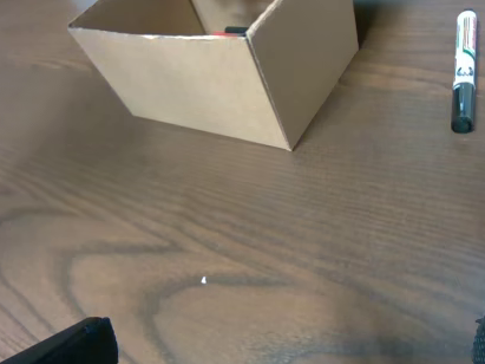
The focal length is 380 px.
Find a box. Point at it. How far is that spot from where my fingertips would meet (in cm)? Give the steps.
Where the fingertips would meet: pixel (289, 344), depth ≈ 9.5 cm
Box: pixel (240, 86), depth ≈ 26.0 cm
Ahead = object depth - fingertip depth = 26.0 - 9.5 = 16.5 cm
Right of the fingertips ≈ -3.4 cm
Down from the fingertips ≈ -11.4 cm
Total distance = √(ahead² + right² + down²) = √(16.5² + (-3.4)² + (-11.4)²) = 20.3 cm
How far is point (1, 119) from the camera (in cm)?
46.2
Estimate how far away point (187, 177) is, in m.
0.313
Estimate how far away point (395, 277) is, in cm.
21.7
